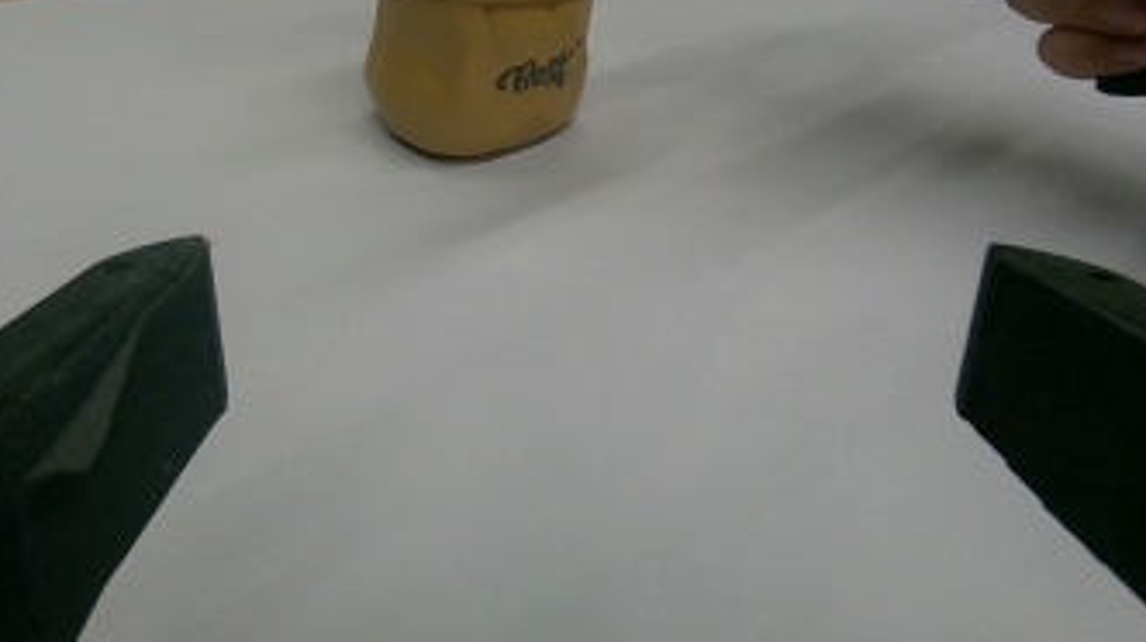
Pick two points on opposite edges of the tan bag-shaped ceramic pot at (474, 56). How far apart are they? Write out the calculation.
Actual span ≈ 7.5 cm
Opposite edges: (376, 12), (585, 37)
Span in the image = √((585 − 376)² + (37 − 12)²) = 210 px
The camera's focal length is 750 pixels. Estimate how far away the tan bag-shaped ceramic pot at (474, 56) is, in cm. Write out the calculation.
Distance from the camera = focal length × actual span / span in the image = 750 × 7.5 / 210 = 26.8 cm
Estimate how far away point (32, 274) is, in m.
0.210
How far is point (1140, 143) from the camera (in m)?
0.336
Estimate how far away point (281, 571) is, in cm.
14.9
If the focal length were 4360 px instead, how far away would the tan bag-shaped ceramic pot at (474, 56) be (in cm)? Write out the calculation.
Distance from the camera = focal length × actual span / span in the image = 4360 × 7.5 / 210 = 155.7 cm
